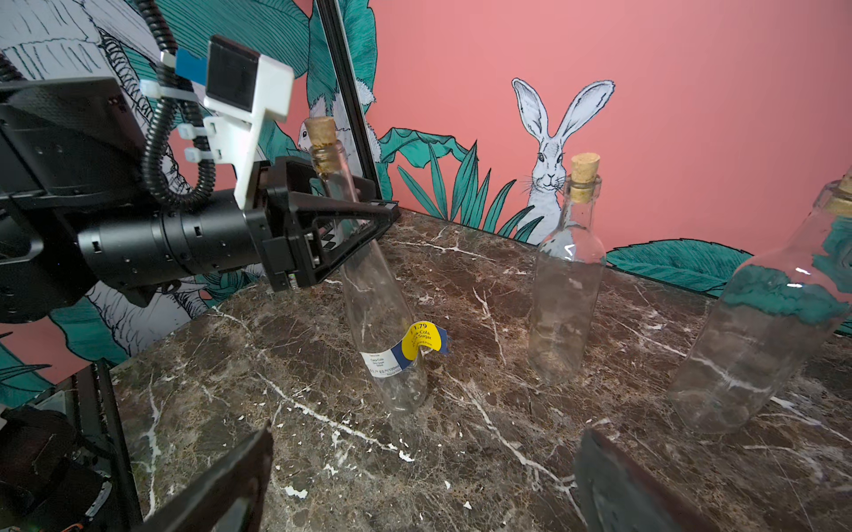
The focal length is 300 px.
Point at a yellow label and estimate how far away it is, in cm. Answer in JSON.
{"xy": [421, 335], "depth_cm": 34.2}
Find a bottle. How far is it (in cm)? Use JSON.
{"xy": [572, 253], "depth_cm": 28.7}
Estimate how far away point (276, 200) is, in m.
0.208
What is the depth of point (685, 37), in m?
0.378
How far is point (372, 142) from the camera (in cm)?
86.4
